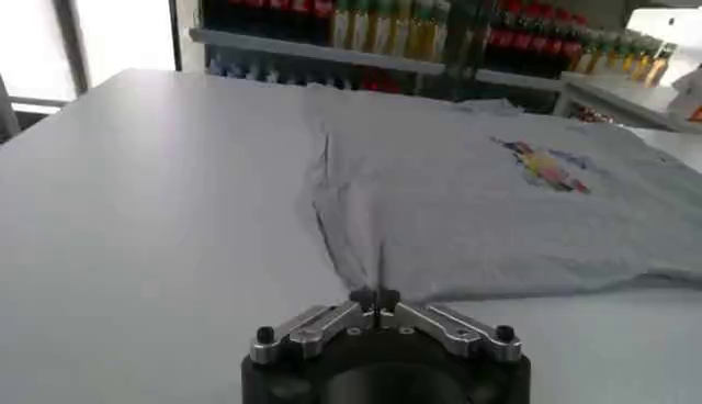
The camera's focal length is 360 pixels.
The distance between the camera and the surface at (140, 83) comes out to 19.4 in.
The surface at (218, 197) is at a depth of 11.8 in.
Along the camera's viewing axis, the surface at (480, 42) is 47.0 in out.
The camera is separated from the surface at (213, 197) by 11.7 in.
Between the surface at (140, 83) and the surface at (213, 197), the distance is 12.1 in.
